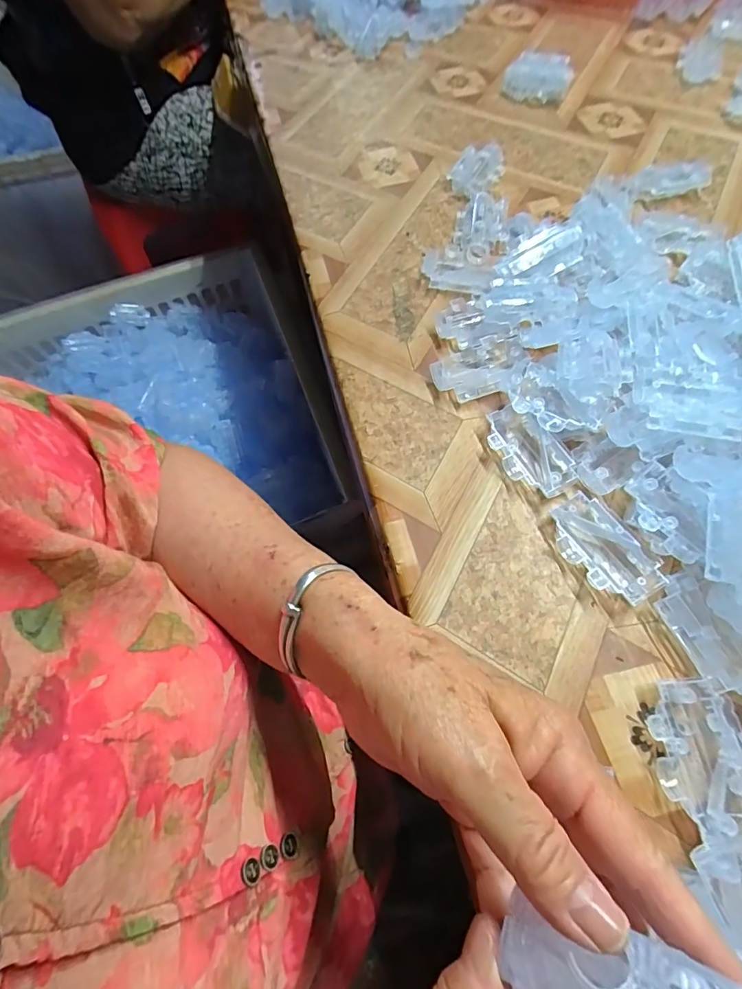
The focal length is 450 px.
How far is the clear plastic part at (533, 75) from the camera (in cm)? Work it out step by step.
Opposite edges: (502, 77), (573, 77)
Real size ≈ 7.0 cm
Size in the image = 573 − 502 = 71 px
Depth = focal length × real size / size in the image = 450 × 7.0 / 71 = 44.4 cm
